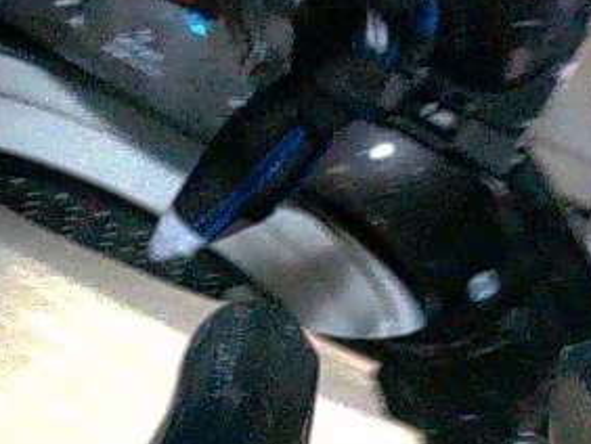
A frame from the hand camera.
The surface at (7,371) sits 0.258 metres from the camera.
From the surface at (40,285) to the surface at (7,371) it is 0.029 metres.
The estimated depth of the surface at (7,317) from the camera is 0.255 metres.
The surface at (7,317) and the surface at (191,189) sit about 0.131 metres from each other.
